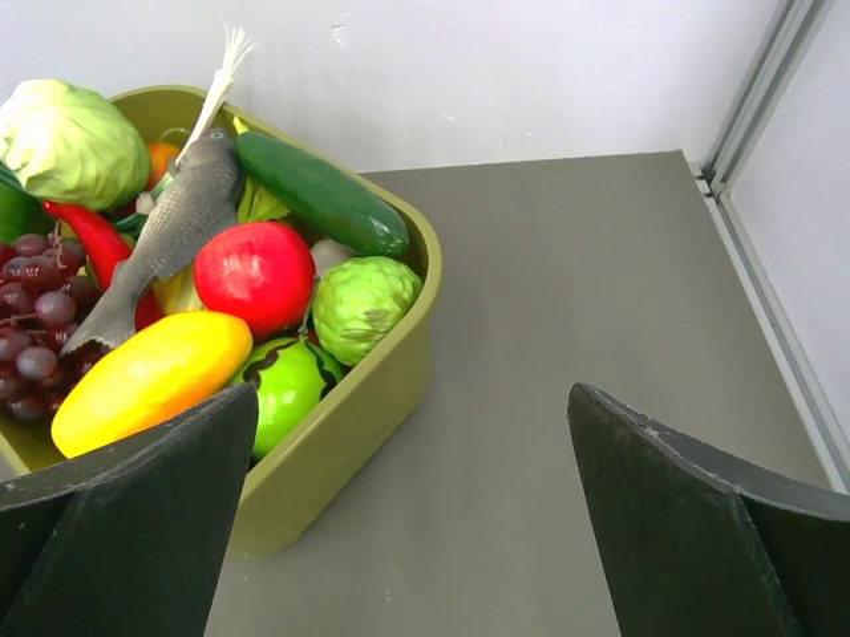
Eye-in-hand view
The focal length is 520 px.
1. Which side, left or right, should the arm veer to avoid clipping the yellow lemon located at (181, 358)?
Right.
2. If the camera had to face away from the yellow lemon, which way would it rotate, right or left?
Right.
